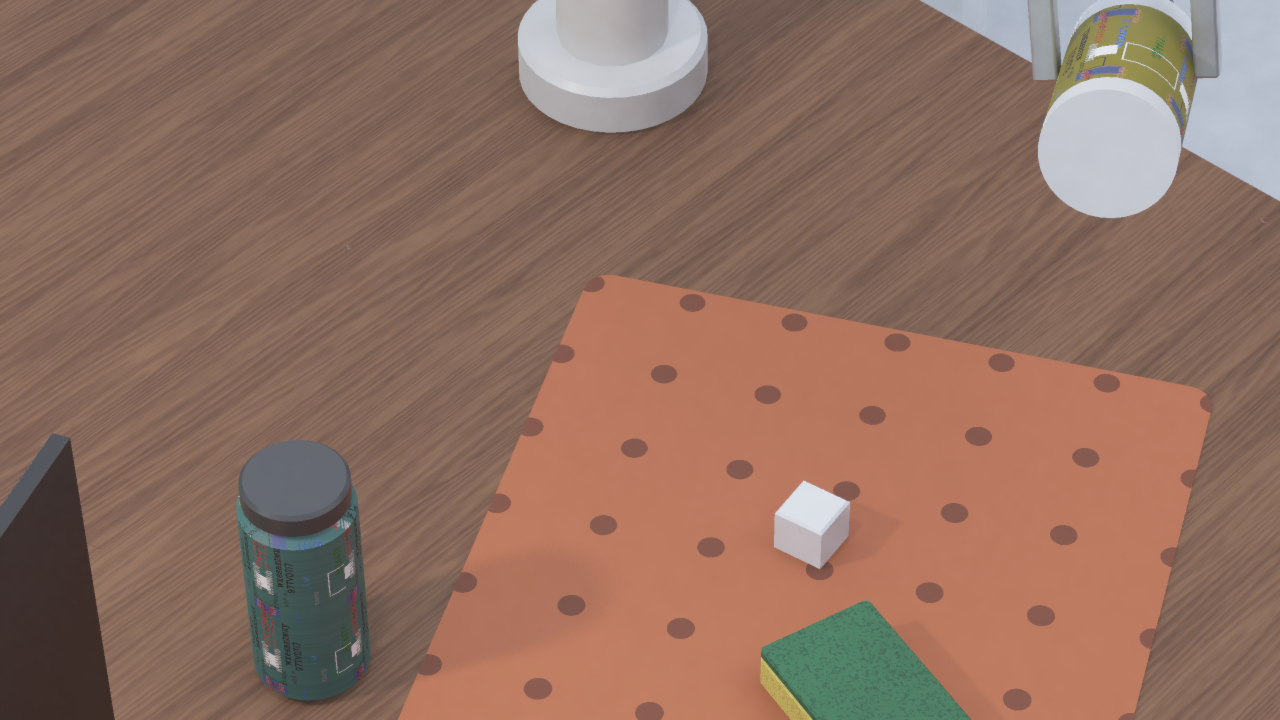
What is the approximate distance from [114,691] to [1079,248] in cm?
61.9

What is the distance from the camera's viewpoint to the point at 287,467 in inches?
74.15

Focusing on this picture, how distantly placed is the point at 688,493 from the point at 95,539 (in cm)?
31.8

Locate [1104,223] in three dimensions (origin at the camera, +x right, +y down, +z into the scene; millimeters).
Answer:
(269, -79, 2212)

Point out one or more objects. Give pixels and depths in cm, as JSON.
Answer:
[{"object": "bottle", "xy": [1119, 107], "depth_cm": 178.6}, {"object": "block", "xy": [811, 524], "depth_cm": 200.3}]

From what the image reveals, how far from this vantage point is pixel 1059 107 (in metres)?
1.792

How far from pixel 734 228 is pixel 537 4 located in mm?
203

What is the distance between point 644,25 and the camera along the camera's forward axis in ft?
7.371

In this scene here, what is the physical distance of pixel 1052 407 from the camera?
2104mm

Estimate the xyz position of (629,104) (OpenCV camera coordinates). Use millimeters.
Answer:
(-6, -151, 2251)

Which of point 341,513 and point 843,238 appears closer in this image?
point 341,513

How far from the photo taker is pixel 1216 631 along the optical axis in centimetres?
198.8

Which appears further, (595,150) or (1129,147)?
(595,150)

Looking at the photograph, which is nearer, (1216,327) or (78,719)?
(78,719)

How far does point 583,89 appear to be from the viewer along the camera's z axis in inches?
88.53

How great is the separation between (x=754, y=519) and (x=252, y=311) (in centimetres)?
32.5

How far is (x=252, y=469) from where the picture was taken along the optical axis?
1.883 meters

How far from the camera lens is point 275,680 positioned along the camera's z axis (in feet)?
6.388
